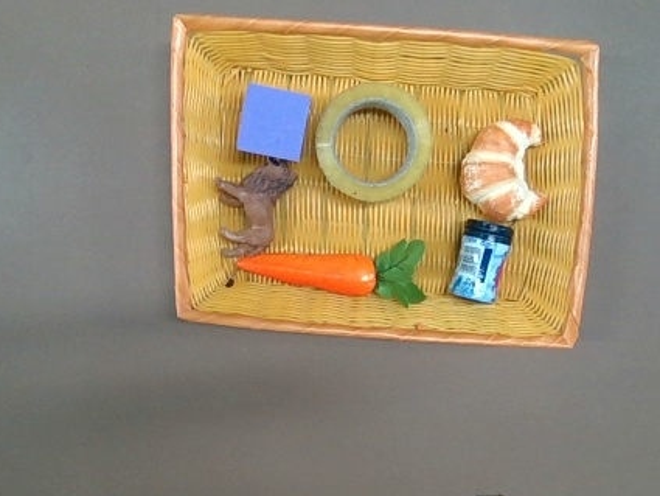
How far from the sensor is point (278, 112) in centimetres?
56.5

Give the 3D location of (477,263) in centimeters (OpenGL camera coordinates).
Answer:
(14.5, -1.6, -59.1)

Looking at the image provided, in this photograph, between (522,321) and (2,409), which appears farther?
(2,409)

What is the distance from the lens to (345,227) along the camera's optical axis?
63.6 centimetres

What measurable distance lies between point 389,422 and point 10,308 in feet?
1.41

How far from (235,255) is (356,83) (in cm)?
21.6

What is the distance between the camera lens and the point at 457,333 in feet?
1.93

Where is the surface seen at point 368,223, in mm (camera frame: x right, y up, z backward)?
(41, 25, -635)

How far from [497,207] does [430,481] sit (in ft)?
1.01

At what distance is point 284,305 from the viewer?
0.61 meters

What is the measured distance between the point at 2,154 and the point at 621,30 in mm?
652

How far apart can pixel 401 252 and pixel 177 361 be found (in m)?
0.27

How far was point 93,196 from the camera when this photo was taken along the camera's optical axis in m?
0.64

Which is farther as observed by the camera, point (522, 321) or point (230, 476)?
point (230, 476)

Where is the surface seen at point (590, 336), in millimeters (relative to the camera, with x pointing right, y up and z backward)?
(281, -96, -636)

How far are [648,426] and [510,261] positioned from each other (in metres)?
0.24

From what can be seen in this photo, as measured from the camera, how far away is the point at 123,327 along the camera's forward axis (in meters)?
0.65

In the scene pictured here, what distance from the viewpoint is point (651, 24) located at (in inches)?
24.18

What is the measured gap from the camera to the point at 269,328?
23.24 inches

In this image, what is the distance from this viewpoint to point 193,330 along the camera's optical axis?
0.65 meters
